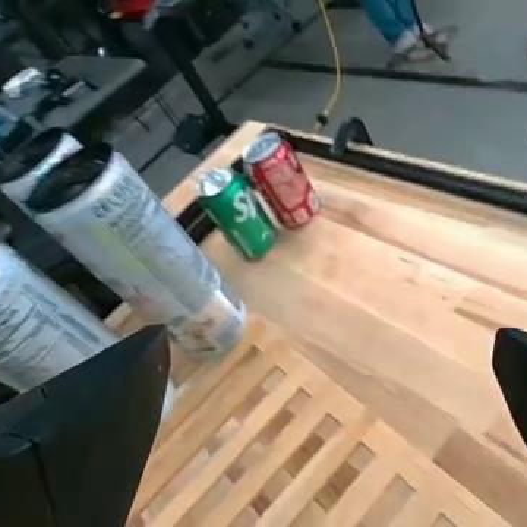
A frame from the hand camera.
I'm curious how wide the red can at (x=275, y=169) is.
6.0 cm.

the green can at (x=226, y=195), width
5.8 cm.

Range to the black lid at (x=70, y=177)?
25.2 cm.

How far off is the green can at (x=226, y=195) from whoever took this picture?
57.9 cm.

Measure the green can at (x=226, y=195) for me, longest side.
13.1 cm.

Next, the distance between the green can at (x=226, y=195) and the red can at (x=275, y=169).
7.0 cm.

